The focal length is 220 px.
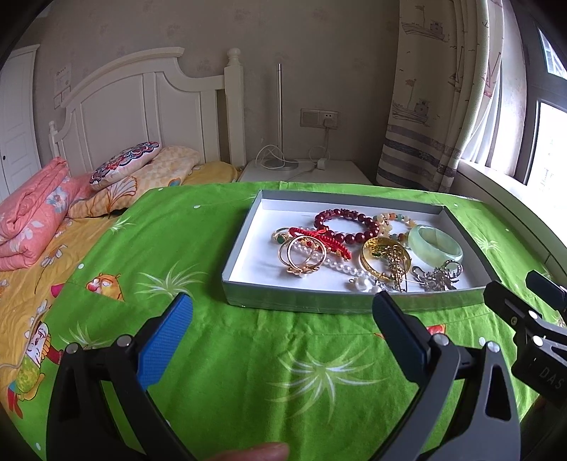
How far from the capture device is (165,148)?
0.88m

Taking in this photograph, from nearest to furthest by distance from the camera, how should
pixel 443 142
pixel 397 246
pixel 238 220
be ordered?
pixel 397 246
pixel 238 220
pixel 443 142

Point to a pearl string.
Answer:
(340, 266)

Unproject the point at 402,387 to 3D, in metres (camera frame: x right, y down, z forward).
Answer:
(0.088, 0.113, 0.112)

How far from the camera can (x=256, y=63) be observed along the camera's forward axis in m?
0.76

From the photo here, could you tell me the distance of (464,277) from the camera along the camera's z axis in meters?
0.19

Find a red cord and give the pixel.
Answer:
(319,235)

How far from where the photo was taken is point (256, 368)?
0.441ft

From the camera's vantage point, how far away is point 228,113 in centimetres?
85.1

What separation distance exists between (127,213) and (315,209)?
1.052 ft

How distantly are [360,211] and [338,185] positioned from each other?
105 mm

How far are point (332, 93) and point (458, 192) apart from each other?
69.0cm

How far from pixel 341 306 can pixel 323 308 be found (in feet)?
0.05

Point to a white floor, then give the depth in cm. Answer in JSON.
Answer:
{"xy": [248, 248], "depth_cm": 23.7}

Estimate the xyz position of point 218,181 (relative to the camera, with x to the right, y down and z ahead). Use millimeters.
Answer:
(-248, -201, 810)

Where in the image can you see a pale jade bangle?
(436, 246)

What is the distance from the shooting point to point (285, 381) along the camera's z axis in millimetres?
126

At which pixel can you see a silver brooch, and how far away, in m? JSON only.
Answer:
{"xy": [438, 277], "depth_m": 0.183}

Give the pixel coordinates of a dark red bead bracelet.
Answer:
(346, 227)

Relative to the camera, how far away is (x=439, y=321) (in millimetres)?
154

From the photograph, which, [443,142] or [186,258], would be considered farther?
[443,142]

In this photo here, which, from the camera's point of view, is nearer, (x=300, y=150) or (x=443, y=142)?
(x=443, y=142)

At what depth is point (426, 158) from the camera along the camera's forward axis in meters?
0.63
